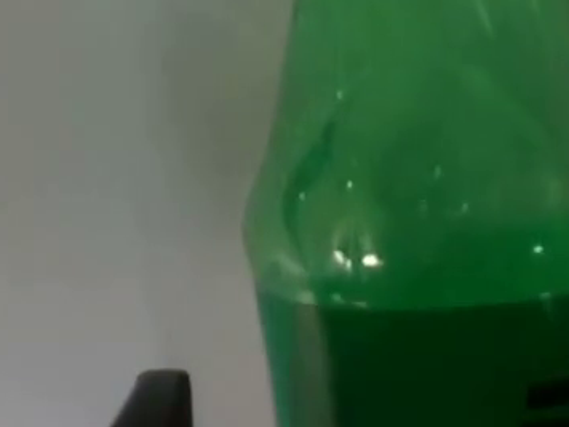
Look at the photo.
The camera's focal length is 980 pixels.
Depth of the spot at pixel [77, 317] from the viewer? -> Depth: 162mm.
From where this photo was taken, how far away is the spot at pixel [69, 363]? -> I'd estimate 162mm.
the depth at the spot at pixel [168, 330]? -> Its depth is about 164mm.
